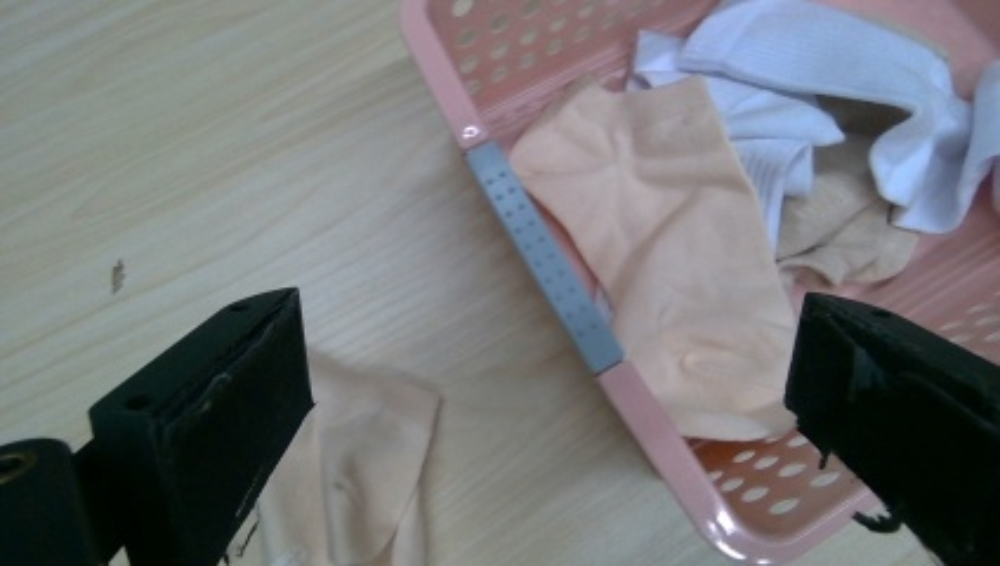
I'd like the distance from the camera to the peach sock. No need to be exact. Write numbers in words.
twenty-two centimetres

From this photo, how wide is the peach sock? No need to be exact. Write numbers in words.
seven centimetres

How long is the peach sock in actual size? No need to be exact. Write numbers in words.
seventeen centimetres

